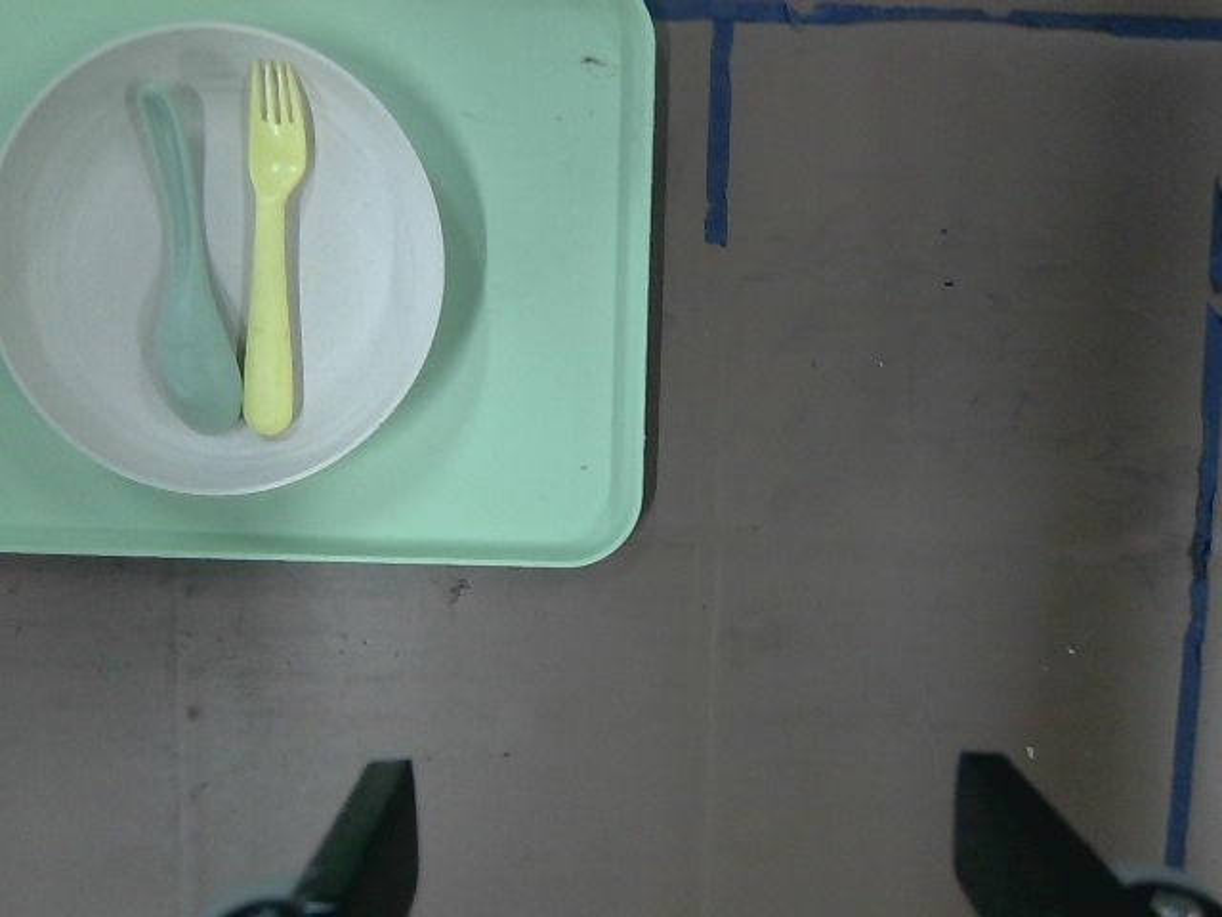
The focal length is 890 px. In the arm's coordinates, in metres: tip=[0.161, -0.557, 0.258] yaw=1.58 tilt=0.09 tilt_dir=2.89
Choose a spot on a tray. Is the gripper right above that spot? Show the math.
Tray: at (506, 459)
Where the gripper would land: (633, 576)
Error right in the image ≈ -0.057 m
Error up in the image ≈ 0.057 m
Image right, in the arm's axes = (cos(yaw), sin(yaw)) = (cos(1.58), sin(1.58)) = (-0.009, 1.000)
Image up, in the arm's axes = (-sin(yaw), cos(yaw)) = (-1.000, -0.009)
Move = error right * image right + error up * image up = -0.057 * (-0.009, 1.000) + 0.057 * (-1.000, -0.009) = (-0.056, -0.058) m
New position = tip + move = (0.161, -0.557) + (-0.056, -0.058) = (0.105, -0.615) m
Distance to move = sqrt((-0.056)^2 + (-0.058)^2) = 0.081 m
Lined up (within 0.02 m)? 0.081 >= 0.02, so no
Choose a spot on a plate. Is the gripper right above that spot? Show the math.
Plate: at (83, 243)
Where the gripper would land: (633, 576)
Error right in the image ≈ -0.246 m
Error up in the image ≈ 0.157 m
Image right, in the arm's axes = (cos(yaw), sin(yaw)) = (cos(1.58), sin(1.58)) = (-0.009, 1.000)
Image up, in the arm's axes = (-sin(yaw), cos(yaw)) = (-1.000, -0.009)
Move = error right * image right + error up * image up = -0.246 * (-0.009, 1.000) + 0.157 * (-1.000, -0.009) = (-0.155, -0.247) m
New position = tip + move = (0.161, -0.557) + (-0.155, -0.247) = (0.006, -0.804) m
Distance to move = sqrt((-0.155)^2 + (-0.247)^2) = 0.292 m
Lined up (within 0.02 m)? 0.292 >= 0.02, so no
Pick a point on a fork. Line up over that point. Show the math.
Fork: at (277, 153)
Where the gripper would land: (633, 576)
Error right in the image ≈ -0.153 m
Error up in the image ≈ 0.192 m
Image right, in the arm's axes = (cos(yaw), sin(yaw)) = (cos(1.58), sin(1.58)) = (-0.009, 1.000)
Image up, in the arm's axes = (-sin(yaw), cos(yaw)) = (-1.000, -0.009)
Move = error right * image right + error up * image up = -0.153 * (-0.009, 1.000) + 0.192 * (-1.000, -0.009) = (-0.191, -0.155) m
New position = tip + move = (0.161, -0.557) + (-0.191, -0.155) = (-0.030, -0.712) m
Distance to move = sqrt((-0.191)^2 + (-0.155)^2) = 0.246 m
Already lined up (within 0.02 m)? 0.246 >= 0.02, so no
